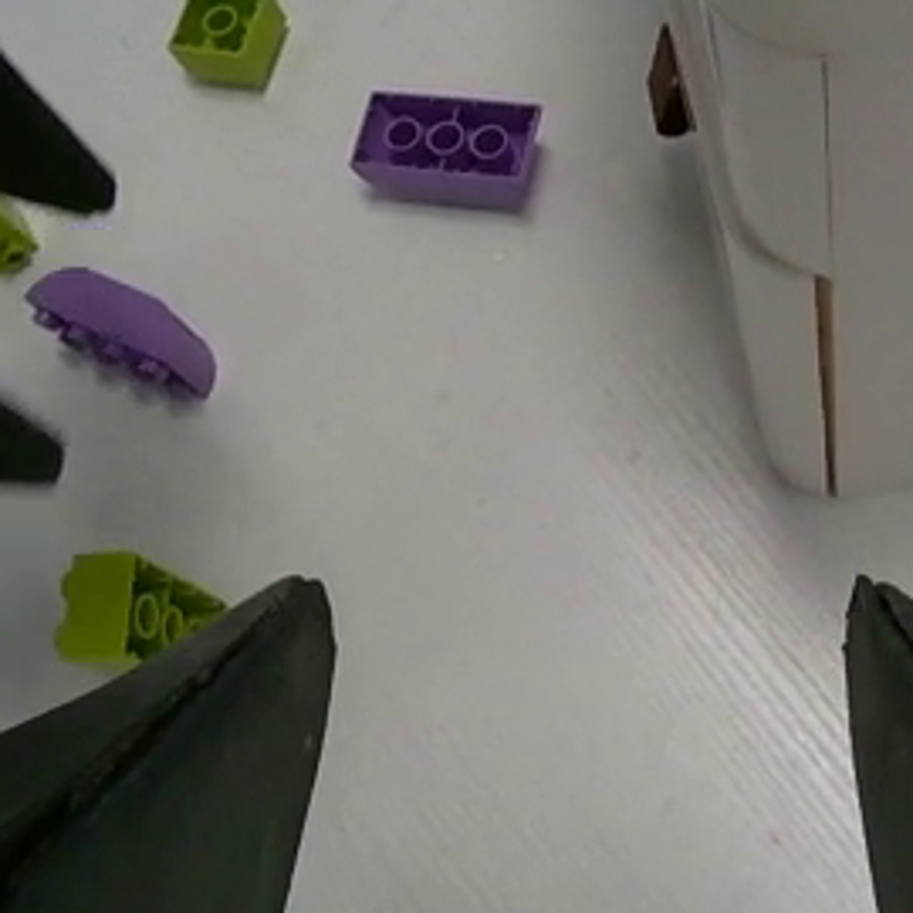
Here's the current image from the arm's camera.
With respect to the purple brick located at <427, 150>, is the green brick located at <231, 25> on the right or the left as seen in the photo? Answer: left
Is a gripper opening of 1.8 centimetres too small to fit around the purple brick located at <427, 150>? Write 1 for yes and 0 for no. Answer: 1
